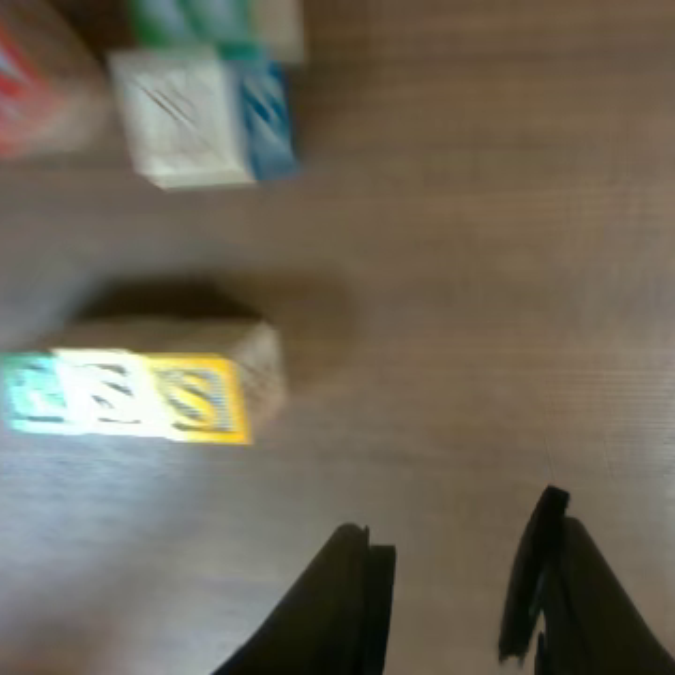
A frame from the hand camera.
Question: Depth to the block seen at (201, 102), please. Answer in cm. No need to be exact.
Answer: about 16 centimeters

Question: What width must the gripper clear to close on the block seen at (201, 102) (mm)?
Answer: about 45 millimeters

